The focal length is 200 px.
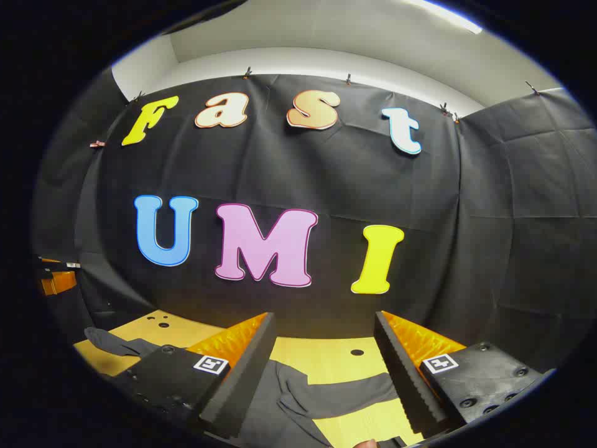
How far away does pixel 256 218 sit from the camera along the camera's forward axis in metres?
0.677

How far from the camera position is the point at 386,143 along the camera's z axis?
0.737 metres

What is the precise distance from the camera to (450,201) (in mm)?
719

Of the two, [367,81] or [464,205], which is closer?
[464,205]

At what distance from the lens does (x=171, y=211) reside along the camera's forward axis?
26.15 inches

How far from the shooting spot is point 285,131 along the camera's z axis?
709 mm

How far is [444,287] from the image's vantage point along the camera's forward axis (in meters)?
0.657

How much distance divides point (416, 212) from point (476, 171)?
1.538 ft

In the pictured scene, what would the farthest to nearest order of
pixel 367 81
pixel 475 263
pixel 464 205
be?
pixel 367 81, pixel 464 205, pixel 475 263

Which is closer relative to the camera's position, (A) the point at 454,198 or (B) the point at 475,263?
(B) the point at 475,263

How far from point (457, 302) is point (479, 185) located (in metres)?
0.630

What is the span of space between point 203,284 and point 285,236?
0.404 meters

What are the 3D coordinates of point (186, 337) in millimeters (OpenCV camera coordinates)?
(-480, 512, 592)

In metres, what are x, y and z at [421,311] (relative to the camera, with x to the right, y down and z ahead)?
(0.546, 0.451, 0.693)

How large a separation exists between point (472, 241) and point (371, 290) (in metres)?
0.513

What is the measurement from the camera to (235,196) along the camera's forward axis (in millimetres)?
683

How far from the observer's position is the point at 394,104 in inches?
31.01
